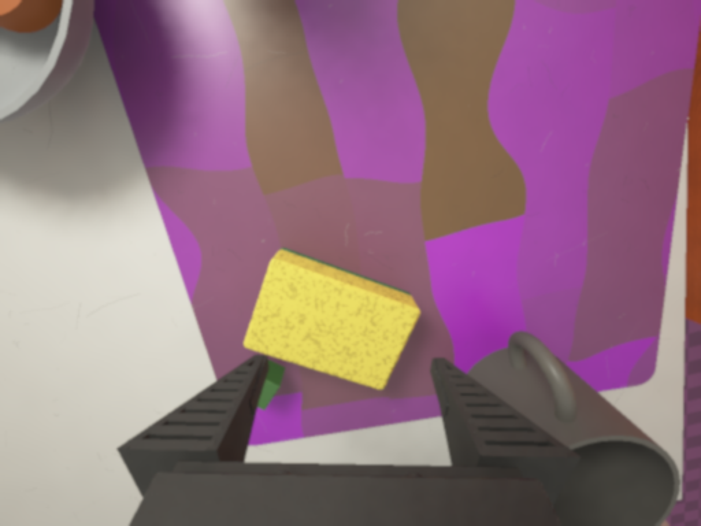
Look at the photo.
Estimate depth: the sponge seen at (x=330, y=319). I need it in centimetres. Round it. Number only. 20
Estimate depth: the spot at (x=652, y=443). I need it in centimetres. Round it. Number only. 16
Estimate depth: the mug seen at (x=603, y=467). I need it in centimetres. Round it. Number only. 21
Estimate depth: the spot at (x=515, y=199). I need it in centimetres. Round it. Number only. 21
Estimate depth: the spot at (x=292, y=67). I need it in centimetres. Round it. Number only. 19
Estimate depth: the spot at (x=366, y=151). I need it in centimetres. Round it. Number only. 20
